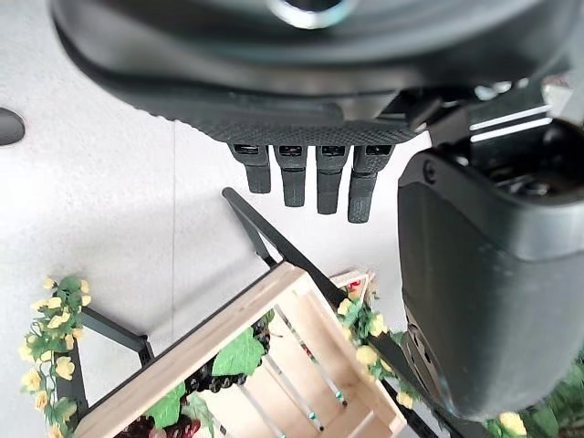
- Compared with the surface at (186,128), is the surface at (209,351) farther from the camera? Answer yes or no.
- no
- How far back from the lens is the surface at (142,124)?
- about 0.552 m
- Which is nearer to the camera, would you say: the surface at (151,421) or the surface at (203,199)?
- the surface at (151,421)
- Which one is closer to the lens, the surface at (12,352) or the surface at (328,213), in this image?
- the surface at (328,213)
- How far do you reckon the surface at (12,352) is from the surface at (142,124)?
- about 0.584 m
